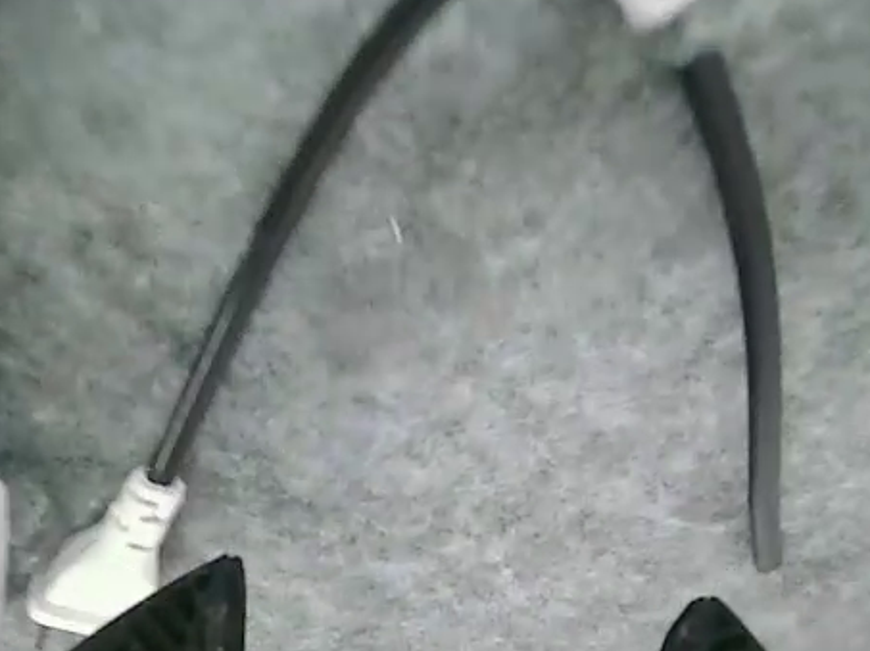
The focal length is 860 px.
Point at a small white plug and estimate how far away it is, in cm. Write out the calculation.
Pixel: (106, 571)
Opposite edges: (56, 627), (183, 488)
Span in pixels = √((183 - 56)² + (627 - 488)²) = 188 px
Actual span ≈ 3.5 cm
Depth = focal length · actual span / span in pixels = 860 · 3.5 / 188 = 16.0 cm
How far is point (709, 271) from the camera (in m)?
0.135
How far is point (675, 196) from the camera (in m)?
0.126
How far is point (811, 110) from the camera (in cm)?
11.5
